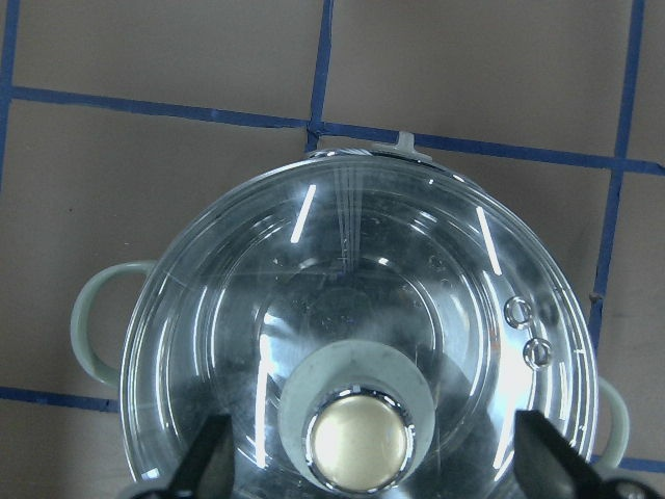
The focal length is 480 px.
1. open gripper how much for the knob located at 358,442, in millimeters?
39
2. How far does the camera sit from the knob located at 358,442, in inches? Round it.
7
